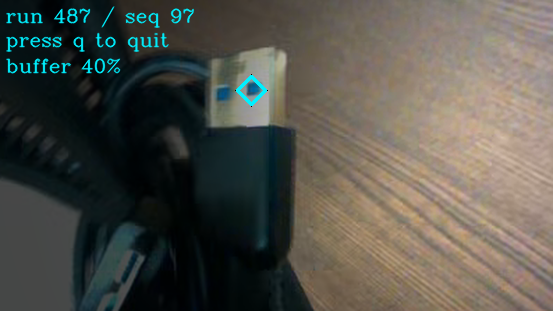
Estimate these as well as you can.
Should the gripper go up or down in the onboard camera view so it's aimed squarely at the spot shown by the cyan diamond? That's a move up.
